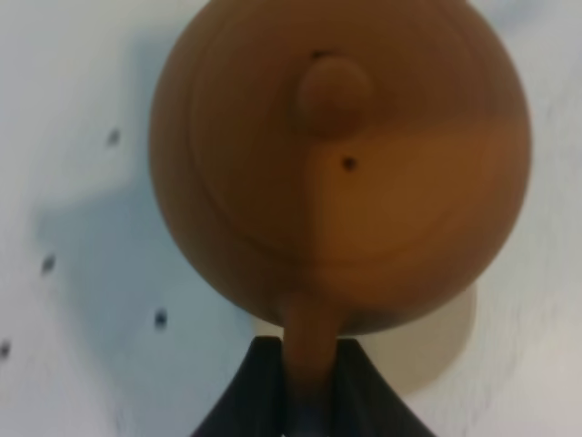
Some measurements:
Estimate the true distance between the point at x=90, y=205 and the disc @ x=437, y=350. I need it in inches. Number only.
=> 7.6
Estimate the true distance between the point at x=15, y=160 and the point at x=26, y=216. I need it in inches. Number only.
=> 1.4
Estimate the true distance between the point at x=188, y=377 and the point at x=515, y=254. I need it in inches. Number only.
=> 6.5
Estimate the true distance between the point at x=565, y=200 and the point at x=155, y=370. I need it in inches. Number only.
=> 8.3
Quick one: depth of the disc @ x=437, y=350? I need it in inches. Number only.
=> 10.2
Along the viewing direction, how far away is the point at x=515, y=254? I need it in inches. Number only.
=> 10.1
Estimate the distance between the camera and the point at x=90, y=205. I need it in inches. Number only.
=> 11.8
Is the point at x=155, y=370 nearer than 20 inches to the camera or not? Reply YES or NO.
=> YES
